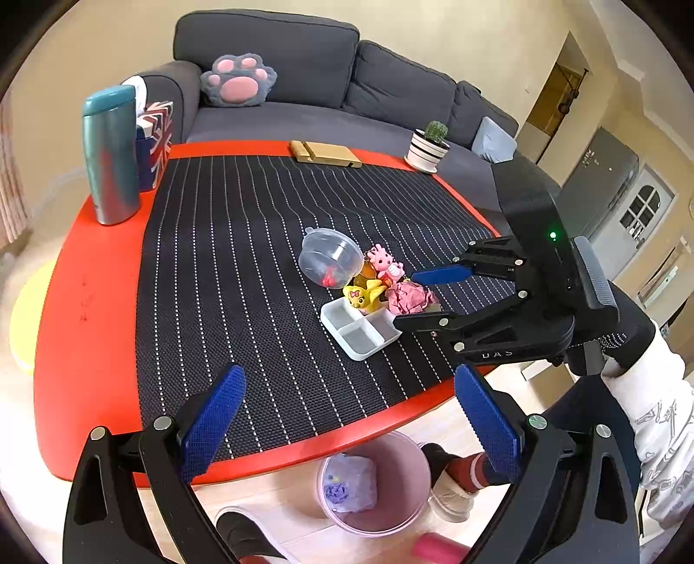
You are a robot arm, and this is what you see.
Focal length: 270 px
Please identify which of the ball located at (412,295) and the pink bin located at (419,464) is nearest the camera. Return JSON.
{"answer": "ball"}
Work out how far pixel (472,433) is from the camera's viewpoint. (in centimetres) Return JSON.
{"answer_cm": 69.8}
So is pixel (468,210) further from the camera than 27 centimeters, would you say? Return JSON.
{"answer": true}
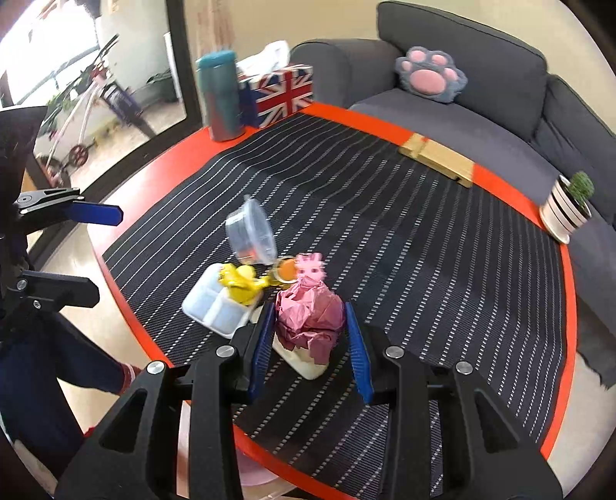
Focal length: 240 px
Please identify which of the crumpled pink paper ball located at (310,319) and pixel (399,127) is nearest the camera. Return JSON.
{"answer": "crumpled pink paper ball located at (310,319)"}
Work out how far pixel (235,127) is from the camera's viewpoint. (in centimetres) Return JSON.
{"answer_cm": 35.6}
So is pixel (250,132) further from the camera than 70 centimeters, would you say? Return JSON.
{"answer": false}
